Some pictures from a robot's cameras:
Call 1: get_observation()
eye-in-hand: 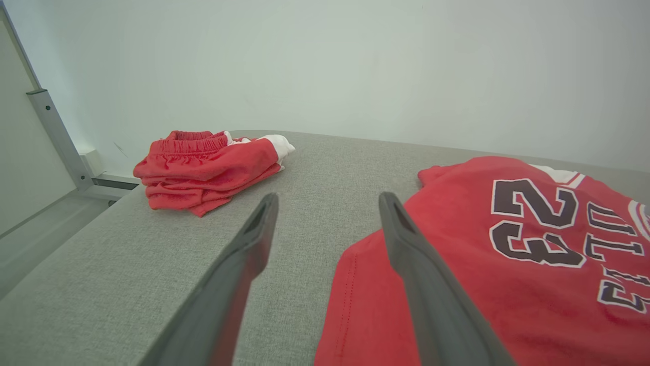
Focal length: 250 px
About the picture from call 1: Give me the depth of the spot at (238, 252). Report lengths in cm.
Looks like 7.9 cm.
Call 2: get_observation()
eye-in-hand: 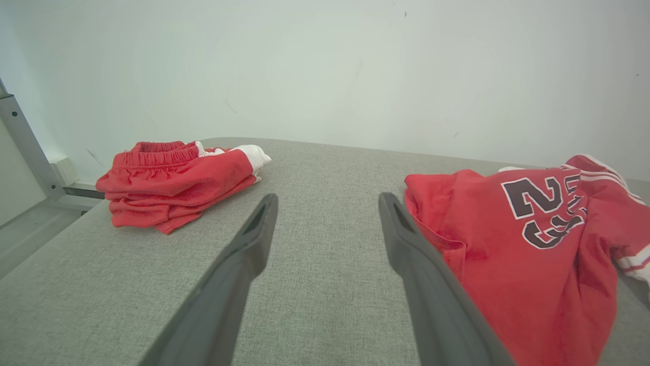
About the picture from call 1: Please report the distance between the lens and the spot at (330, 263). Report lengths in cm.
23.2 cm or so.
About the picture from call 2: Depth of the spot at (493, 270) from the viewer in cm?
It's roughly 21.3 cm from the lens.
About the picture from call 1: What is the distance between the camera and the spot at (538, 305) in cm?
Somewhere near 18.3 cm.
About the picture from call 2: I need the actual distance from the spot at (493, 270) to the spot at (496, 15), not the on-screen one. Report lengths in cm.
Approximately 57.4 cm.
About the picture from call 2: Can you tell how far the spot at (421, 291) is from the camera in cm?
Close to 7.0 cm.
